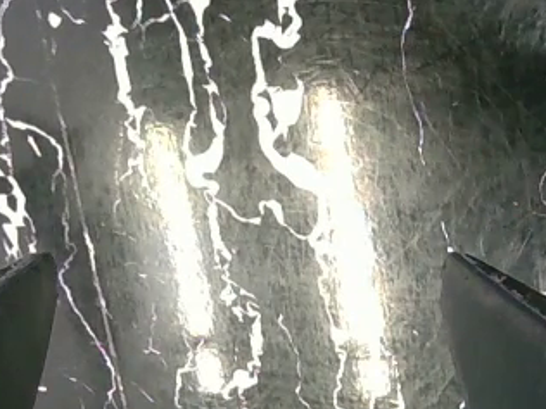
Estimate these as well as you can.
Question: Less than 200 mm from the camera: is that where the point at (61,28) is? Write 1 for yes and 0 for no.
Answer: 0

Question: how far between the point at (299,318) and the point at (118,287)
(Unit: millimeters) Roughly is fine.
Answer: 98 mm

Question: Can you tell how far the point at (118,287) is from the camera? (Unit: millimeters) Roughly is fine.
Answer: 334 mm

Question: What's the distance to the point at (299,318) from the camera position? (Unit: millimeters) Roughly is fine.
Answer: 292 mm

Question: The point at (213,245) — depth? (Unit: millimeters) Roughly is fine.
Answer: 302 mm

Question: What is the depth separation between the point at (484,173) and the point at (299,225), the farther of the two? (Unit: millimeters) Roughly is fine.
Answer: 38 mm

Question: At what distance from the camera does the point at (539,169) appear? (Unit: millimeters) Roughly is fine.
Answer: 233 mm

